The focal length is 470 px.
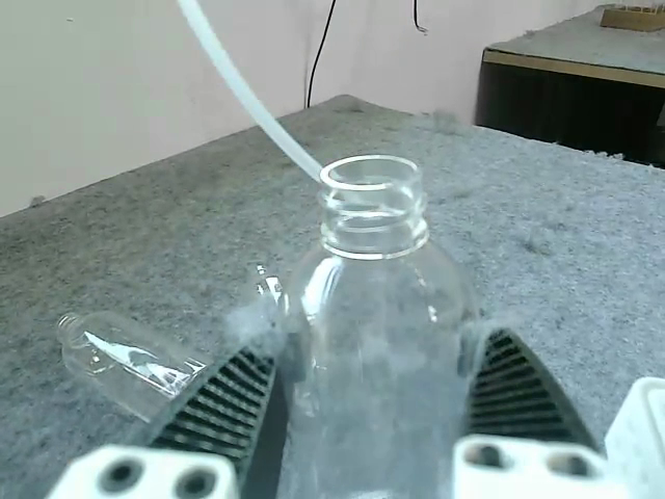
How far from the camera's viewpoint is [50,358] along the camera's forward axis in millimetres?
291

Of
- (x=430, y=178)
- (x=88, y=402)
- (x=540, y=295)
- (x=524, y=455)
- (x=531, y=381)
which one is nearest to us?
(x=524, y=455)

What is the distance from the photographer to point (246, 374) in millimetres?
107

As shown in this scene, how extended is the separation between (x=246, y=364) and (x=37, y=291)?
306 mm

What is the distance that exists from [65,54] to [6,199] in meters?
0.141

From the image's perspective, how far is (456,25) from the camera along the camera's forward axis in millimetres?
870

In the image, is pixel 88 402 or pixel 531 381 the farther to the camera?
pixel 88 402

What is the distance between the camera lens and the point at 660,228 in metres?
0.407

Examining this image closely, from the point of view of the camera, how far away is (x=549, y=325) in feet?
1.018

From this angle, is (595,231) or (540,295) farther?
(595,231)

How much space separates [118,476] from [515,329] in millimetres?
280

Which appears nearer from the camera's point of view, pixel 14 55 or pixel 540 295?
pixel 540 295

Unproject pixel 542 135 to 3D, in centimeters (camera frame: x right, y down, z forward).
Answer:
(60.8, -32.6, 136.2)

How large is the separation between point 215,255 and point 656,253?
35.5 centimetres

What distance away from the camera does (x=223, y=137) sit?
0.594 m

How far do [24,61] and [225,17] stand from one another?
0.703ft

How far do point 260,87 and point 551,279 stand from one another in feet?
1.374

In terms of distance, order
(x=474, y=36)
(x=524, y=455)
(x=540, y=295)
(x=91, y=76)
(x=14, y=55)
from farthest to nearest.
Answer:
(x=474, y=36) > (x=91, y=76) > (x=14, y=55) > (x=540, y=295) > (x=524, y=455)

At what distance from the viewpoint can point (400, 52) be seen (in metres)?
0.779

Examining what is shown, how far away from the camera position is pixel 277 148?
0.574m

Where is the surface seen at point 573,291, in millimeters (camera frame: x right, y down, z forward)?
(173, 31, 339)

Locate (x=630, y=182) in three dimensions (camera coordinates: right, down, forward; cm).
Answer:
(30.4, -6.7, 48.1)

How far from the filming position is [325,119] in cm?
66.5
